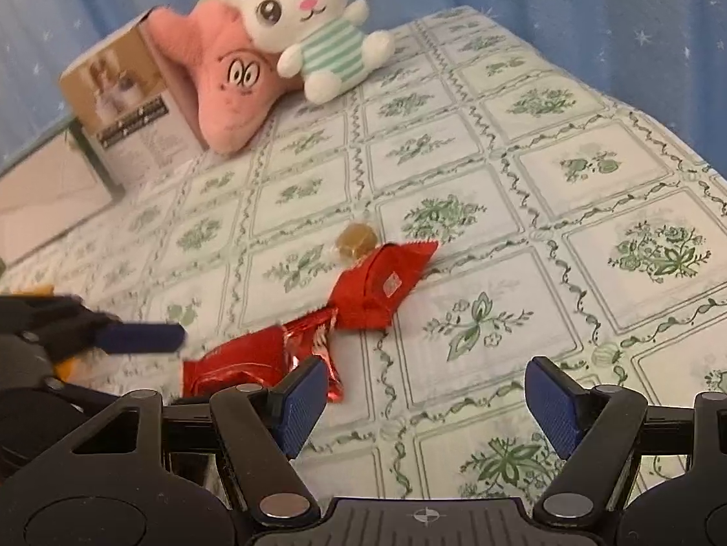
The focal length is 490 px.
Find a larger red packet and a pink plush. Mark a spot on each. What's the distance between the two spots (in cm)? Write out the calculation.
Larger red packet: pixel (367, 294), depth ≈ 24.7 cm
Pink plush: pixel (238, 83), depth ≈ 49.5 cm
Offset in the image plane ≈ 27.7 cm
Depth offset = 49.5 - 24.7 = 24.8 cm
Straight-line distance = sqrt(offset in the image plane^2 + depth offset^2) = sqrt(27.7^2 + 24.8^2) = 37.2 cm
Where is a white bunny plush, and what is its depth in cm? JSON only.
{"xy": [299, 13], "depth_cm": 44.5}
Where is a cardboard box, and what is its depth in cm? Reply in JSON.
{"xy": [134, 101], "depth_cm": 48.0}
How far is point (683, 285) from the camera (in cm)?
21.3
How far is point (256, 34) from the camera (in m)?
0.455
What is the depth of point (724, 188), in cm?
24.6
